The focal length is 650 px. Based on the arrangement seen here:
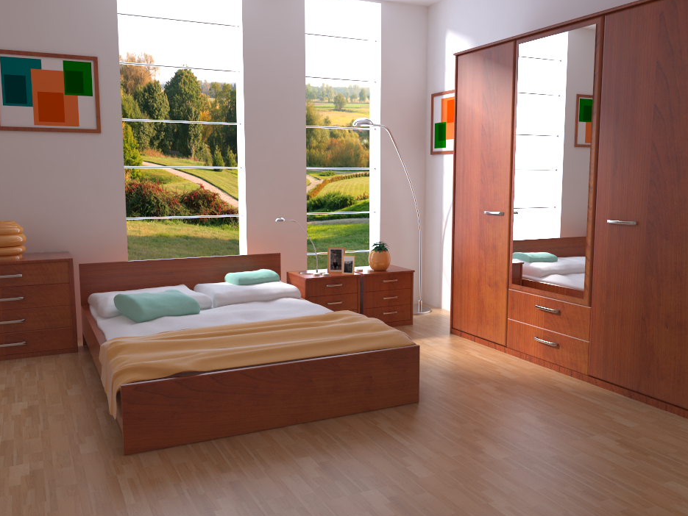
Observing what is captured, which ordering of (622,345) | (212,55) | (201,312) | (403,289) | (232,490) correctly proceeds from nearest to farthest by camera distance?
(232,490)
(622,345)
(201,312)
(403,289)
(212,55)

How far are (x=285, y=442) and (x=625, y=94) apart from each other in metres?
2.38

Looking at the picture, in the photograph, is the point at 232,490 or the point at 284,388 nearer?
the point at 232,490

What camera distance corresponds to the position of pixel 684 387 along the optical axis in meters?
3.07

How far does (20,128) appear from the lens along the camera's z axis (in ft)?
14.3

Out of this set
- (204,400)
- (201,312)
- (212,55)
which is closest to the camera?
(204,400)

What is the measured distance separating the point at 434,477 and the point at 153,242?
16.6 ft

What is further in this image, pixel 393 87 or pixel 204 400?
pixel 393 87

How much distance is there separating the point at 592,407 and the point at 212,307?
93.0 inches

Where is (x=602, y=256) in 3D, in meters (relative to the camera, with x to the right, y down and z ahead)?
(1.38, -0.01, 3.47)

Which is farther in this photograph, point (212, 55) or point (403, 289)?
point (212, 55)

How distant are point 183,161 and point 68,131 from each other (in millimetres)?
2441

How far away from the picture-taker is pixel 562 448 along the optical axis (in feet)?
8.98

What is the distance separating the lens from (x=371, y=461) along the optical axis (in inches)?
103

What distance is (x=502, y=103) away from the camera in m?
4.12

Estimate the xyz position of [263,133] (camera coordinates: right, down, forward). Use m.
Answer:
(-0.62, -0.97, 5.09)

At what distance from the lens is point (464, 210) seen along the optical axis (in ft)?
14.9

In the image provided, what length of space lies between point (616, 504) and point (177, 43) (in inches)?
238

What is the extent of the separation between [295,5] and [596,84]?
260cm

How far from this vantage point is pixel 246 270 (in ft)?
16.0

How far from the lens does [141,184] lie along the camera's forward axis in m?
6.74

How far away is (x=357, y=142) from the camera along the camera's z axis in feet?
24.2

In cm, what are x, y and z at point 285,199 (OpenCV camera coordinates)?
(-47, -47, 522)
